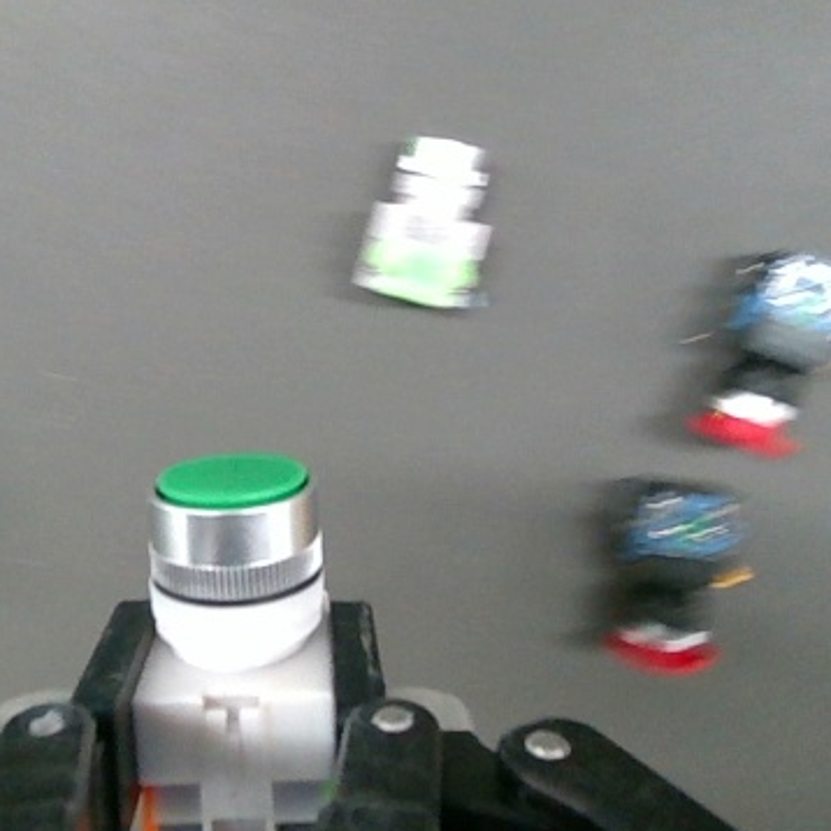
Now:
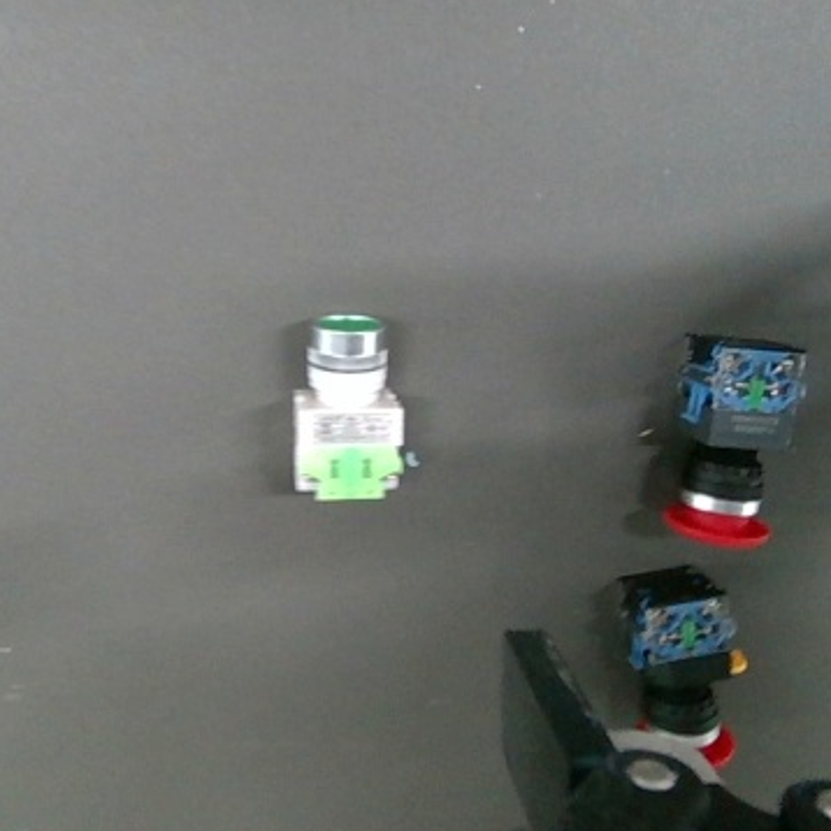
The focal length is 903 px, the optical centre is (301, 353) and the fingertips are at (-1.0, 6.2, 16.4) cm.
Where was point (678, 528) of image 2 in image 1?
[705, 431]
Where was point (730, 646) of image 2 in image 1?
[734, 554]
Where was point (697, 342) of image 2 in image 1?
[765, 258]
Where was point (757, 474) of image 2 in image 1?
[793, 391]
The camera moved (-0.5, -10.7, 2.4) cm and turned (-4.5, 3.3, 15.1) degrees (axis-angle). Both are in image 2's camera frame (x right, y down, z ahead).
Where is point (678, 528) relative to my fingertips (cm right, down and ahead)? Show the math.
Match in image 1: (705, 431)
Lens distortion: small
With the camera's turn undone = (705, 431) rotated by (4.5, -3.3, -15.1) degrees = (642, 261)
Disparity in y = 261 - 528 = -267 px
Pixels from centre = 261 - 353 = -92 px
Depth = (focal length × move down - pixels from centre × move ahead) / disparity = (903 × (-10.7) - (-92) × 2.4) / (-267) = (-9662.1 - (-220.8)) / (-267) = -9441.3 / (-267) = 35.4 cm
Right of the camera = (x - centre x) × depth / focal length = (678 - 301) × 35.4 / 903 = 14.8 cm
Down from the camera = (y - centre y) × depth / focal length = (528 - 353) × 35.4 / 903 = 6.9 cm
Offset = (right, down, depth) - fingertips = (14.8, 6.9, 35.4) - (-1.0, 6.2, 16.4) = (15.8, 0.7, 19.0) cm
Between the fingers? no
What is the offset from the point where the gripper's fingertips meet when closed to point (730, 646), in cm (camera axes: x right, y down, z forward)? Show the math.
Match in image 1: (734, 554)
Lens distortion: small
With the camera's turn undone = (734, 554) rotated by (4.5, -3.3, -15.1) degrees = (695, 369)
Disparity in y = 369 - 646 = -277 px
Pixels from centre = 369 - 353 = 16 px
Depth = (focal length × move down - pixels from centre × move ahead) / disparity = (903 × (-10.7) - 16 × 2.4) / (-277) = (-9662.1 - 38.4) / (-277) = -9700.5 / (-277) = 35.0 cm
Right of the camera ≈ 16.8 cm
Down from the camera ≈ 11.5 cm
Offset = (right, down, depth) - fingertips = (16.8, 11.5, 35.0) - (-1.0, 6.2, 16.4) = (17.8, 5.3, 18.6) cm
Between the fingers? no
